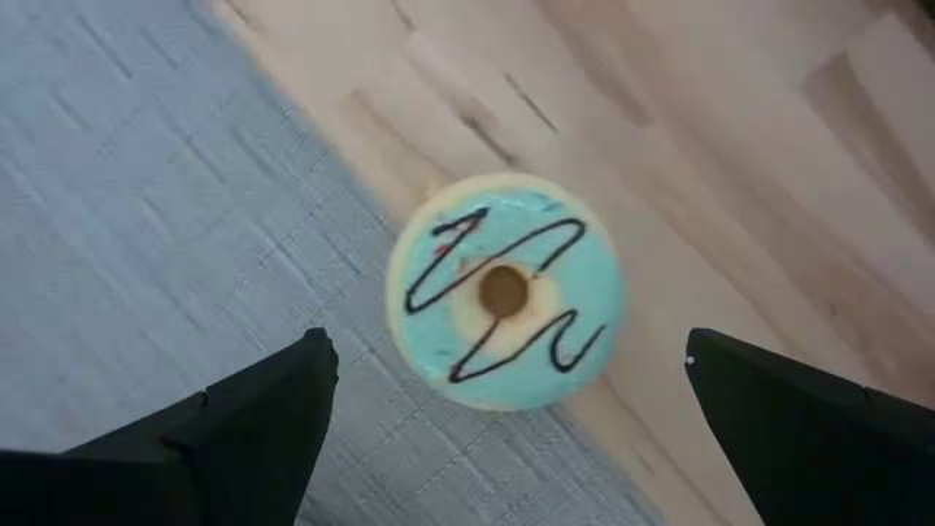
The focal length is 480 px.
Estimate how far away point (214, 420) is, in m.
0.065
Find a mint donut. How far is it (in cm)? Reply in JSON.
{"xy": [504, 294], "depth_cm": 16.6}
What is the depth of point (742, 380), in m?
0.088
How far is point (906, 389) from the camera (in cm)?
18.1
